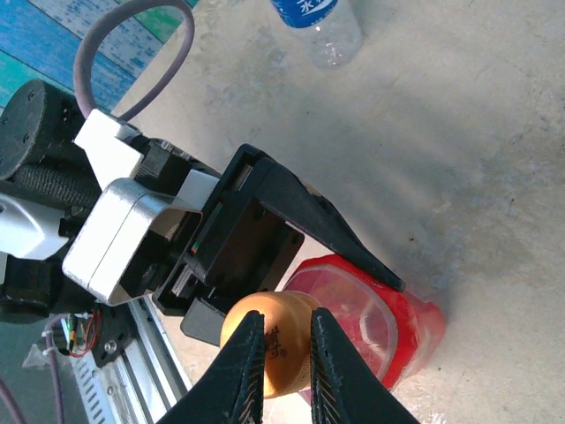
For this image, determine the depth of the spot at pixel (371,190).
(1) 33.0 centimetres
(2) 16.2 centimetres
(1) 33.0 centimetres

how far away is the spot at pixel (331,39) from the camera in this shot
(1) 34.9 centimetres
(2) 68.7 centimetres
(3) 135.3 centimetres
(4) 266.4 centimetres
(1) 34.9 centimetres

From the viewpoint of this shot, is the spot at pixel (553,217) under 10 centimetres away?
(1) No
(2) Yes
(1) No

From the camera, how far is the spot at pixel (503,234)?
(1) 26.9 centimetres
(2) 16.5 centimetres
(1) 26.9 centimetres

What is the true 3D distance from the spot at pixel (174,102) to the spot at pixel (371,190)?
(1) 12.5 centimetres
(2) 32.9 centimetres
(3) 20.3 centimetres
(2) 32.9 centimetres

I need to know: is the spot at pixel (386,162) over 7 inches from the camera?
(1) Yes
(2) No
(1) Yes

